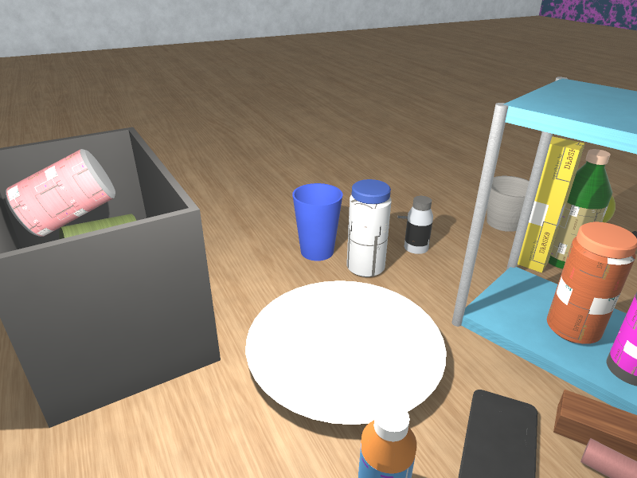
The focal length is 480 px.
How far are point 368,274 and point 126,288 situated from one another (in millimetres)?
384

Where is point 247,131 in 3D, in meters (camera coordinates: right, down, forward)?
(-0.200, -0.300, 1.356)

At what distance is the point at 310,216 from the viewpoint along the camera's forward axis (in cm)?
76.1

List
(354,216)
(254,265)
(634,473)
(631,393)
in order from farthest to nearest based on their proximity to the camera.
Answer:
(254,265) → (354,216) → (631,393) → (634,473)

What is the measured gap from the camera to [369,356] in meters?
0.624

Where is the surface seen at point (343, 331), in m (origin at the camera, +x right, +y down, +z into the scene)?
(0.034, 0.127, 0.663)

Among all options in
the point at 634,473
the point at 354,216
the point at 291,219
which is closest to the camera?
the point at 634,473

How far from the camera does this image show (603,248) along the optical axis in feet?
1.811

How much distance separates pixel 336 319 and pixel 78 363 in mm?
328

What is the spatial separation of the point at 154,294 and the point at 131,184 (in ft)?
0.965

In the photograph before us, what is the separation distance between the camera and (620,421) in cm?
51.1

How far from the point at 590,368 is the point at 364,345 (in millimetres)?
277

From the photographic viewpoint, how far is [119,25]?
2.315 m

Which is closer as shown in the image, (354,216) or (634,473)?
(634,473)

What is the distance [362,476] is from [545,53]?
2413mm

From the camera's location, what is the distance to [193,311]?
1.848 ft

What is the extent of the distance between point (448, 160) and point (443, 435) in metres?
0.797

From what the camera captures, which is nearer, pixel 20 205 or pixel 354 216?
pixel 20 205

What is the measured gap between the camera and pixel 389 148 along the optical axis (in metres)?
1.255

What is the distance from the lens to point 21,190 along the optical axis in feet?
1.963

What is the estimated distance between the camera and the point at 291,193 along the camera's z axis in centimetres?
102.8

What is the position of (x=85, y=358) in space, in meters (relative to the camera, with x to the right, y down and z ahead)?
(-0.249, 0.128, 0.518)
